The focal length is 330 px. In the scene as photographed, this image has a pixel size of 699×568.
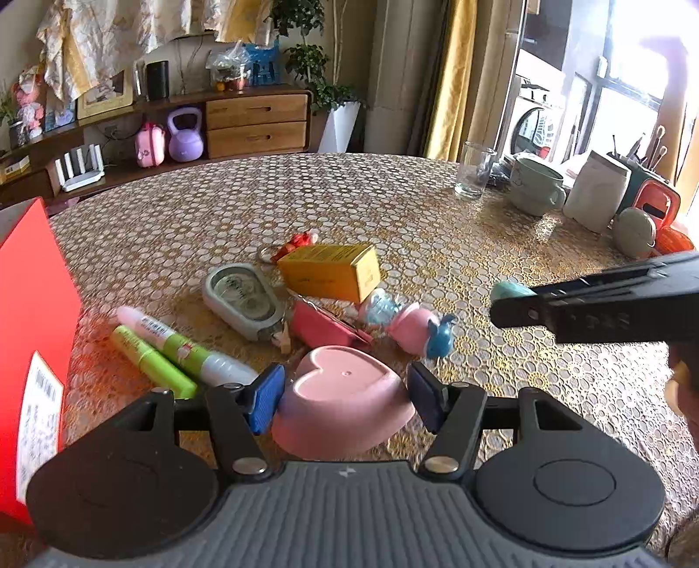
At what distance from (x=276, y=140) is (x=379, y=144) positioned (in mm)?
604

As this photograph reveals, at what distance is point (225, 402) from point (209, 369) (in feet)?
0.320

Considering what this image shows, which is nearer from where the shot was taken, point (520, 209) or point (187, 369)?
point (187, 369)

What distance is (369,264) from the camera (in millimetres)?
226

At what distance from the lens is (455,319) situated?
0.259m

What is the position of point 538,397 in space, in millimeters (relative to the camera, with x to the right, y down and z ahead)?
(59, 33, 84)

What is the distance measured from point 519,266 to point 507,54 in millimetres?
1599

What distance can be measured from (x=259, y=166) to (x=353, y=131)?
160.4 cm

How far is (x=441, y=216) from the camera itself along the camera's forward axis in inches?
15.80

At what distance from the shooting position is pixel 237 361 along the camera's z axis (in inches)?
7.67

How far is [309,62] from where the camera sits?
54.66 inches

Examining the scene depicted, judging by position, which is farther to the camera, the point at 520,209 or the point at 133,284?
the point at 520,209

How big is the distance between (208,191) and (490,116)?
1653mm

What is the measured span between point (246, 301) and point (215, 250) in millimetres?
100

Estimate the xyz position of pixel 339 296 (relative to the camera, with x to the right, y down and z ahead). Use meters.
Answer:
(-0.004, 0.004, 0.229)

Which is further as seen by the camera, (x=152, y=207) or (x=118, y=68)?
(x=118, y=68)

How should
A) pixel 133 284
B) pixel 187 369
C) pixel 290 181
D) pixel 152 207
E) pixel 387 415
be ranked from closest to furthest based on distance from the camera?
pixel 387 415
pixel 187 369
pixel 133 284
pixel 152 207
pixel 290 181

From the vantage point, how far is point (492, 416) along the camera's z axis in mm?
89

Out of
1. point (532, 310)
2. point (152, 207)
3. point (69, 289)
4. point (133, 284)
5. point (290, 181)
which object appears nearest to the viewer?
point (532, 310)

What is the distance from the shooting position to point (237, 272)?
0.836 ft

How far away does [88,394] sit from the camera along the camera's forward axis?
16.4 centimetres

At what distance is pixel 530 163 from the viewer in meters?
0.460

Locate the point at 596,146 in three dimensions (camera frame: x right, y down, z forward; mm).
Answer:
(2238, -1292, 2065)
